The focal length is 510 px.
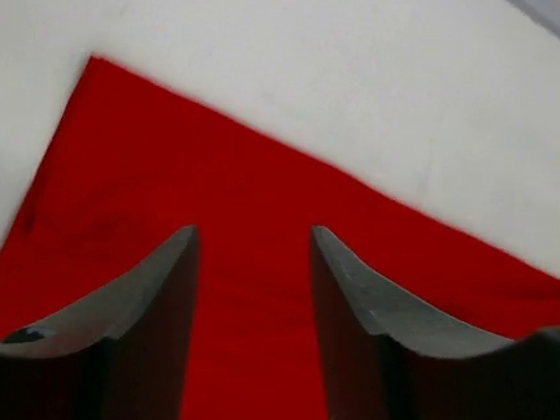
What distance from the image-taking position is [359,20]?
0.496 meters

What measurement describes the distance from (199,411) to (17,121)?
25.3 centimetres

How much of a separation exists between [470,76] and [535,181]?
0.141 meters

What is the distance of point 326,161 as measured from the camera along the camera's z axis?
463 mm

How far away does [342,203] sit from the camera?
45.7 centimetres

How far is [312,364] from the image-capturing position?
0.431 meters

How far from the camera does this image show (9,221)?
0.342m

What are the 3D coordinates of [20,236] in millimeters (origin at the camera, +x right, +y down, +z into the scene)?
(-182, 18, 343)

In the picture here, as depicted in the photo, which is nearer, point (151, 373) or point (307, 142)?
point (151, 373)

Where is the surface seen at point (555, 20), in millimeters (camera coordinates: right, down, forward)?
(345, -237, 637)

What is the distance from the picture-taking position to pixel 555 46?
62.6cm

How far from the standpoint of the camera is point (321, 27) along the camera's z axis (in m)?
0.475

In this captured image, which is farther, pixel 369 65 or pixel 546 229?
pixel 546 229

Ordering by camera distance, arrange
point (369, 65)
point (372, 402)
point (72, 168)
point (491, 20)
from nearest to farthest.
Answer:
point (372, 402)
point (72, 168)
point (369, 65)
point (491, 20)

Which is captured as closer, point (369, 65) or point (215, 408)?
point (215, 408)

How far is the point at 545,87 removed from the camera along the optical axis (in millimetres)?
608

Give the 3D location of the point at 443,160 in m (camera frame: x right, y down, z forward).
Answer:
(0.165, -0.050, 0.525)

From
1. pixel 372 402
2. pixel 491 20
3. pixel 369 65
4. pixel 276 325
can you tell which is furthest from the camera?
pixel 491 20

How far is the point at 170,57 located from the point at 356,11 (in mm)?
202

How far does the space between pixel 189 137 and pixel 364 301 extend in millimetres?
332

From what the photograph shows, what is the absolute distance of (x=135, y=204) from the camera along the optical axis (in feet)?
1.238

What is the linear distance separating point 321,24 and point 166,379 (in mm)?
433

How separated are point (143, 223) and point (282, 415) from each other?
0.630 ft
